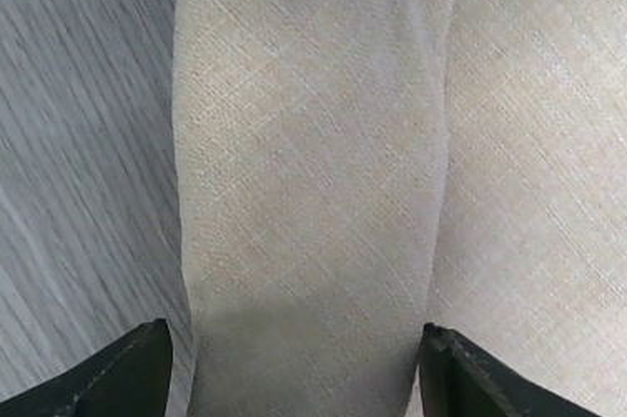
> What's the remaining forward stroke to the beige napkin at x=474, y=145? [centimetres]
Counting only the direction the gripper points, the beige napkin at x=474, y=145 is ahead of the jaw tips by 4.5 centimetres.
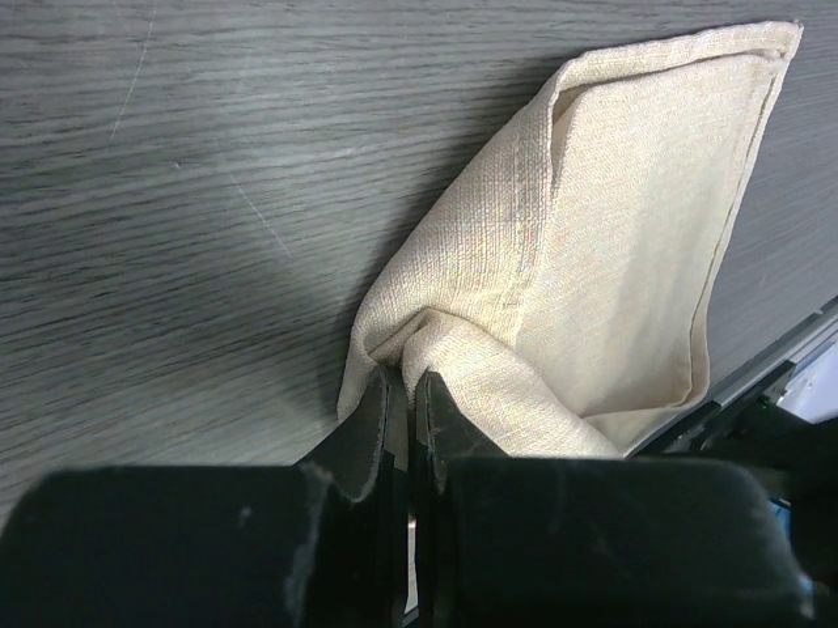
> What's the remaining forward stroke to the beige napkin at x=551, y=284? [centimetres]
Counting only the direction the gripper points, the beige napkin at x=551, y=284 is ahead of the jaw tips by 4.7 centimetres.
